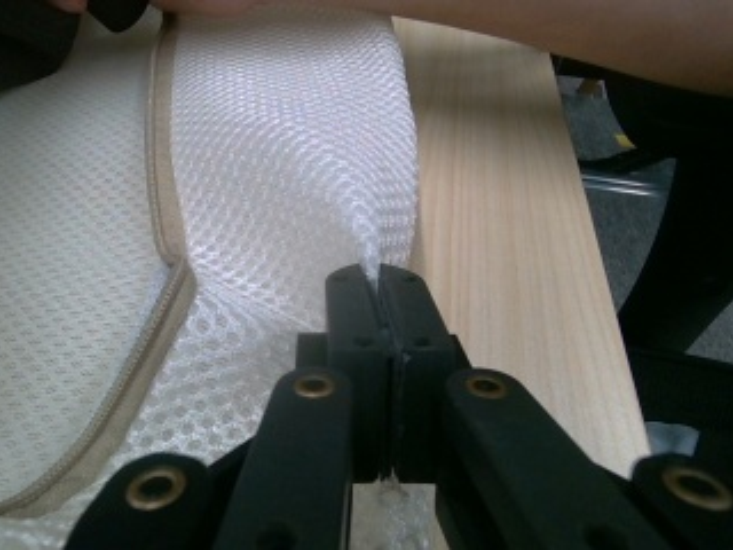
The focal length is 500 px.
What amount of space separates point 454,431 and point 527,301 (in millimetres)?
115

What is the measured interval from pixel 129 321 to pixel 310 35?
13.1 centimetres

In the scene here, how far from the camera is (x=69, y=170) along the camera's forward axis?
0.562 feet

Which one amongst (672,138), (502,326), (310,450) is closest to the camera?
(310,450)

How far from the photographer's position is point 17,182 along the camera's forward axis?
168 mm

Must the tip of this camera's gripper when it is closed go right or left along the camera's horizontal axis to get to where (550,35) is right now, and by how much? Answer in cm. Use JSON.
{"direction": "right", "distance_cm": 7.4}

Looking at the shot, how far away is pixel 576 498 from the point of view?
0.054 m

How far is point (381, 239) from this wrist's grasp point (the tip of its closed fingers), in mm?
26

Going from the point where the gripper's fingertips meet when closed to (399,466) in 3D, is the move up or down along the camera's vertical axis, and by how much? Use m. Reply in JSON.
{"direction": "down", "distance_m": 0.023}

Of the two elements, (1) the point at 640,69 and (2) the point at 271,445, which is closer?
(2) the point at 271,445

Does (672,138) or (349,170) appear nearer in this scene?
(349,170)

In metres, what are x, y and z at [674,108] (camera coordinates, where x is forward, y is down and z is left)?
(0.230, -0.073, -0.135)

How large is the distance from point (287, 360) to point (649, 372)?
289mm

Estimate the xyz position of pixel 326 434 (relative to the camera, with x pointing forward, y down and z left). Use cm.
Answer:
(6.3, 2.0, 0.5)

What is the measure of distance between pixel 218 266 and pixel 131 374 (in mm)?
40

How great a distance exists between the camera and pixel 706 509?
5.6cm

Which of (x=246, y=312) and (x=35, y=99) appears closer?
(x=246, y=312)

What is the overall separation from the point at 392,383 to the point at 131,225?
0.119 metres

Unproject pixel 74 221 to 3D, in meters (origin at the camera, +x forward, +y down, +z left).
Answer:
(0.161, -0.018, 0.100)

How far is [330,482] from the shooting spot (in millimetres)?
56

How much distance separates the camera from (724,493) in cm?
5.8

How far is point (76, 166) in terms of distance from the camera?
17.3 centimetres

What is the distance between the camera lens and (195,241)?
151 mm

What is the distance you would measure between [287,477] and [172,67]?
180 mm

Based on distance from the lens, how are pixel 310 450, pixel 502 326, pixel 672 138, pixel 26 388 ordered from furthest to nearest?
pixel 672 138 > pixel 502 326 > pixel 26 388 > pixel 310 450

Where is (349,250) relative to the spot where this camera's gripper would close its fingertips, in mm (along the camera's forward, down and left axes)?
(18, -14, 4)

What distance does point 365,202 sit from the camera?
0.139 metres
